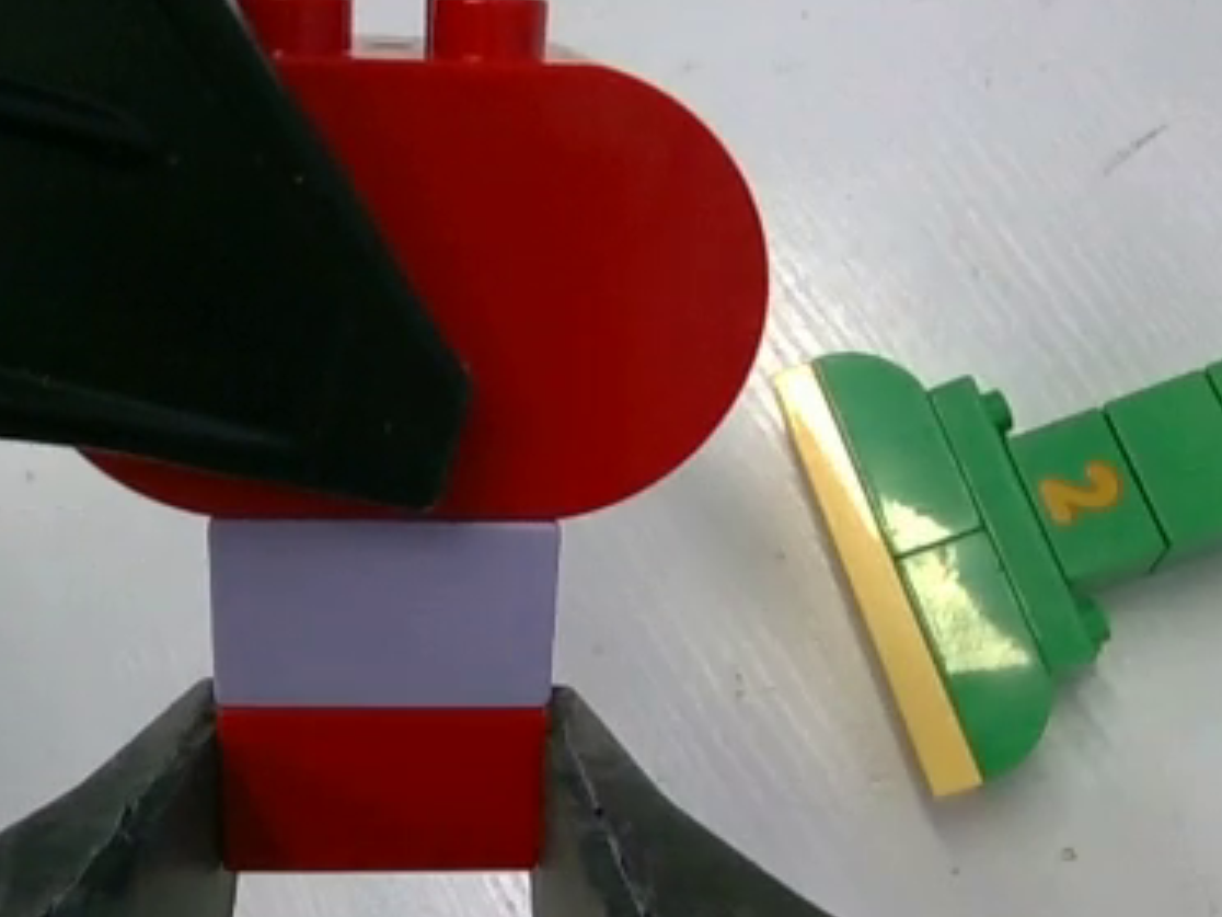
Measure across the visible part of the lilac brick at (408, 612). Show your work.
Physical size ~ 3.3 cm
Endpoints: (215, 612), (553, 612)
Apparent size = 553 - 215 = 338 px
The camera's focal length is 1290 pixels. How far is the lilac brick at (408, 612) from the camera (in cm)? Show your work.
Depth = focal length * physical size / apparent size = 1290 * 3.3 / 338 = 12.6 cm
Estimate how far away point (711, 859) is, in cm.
9.3
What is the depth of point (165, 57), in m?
0.09
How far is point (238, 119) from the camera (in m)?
0.09
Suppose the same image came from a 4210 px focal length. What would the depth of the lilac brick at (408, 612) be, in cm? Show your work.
Depth = focal length * physical size / apparent size = 4210 * 3.3 / 338 = 41.1 cm
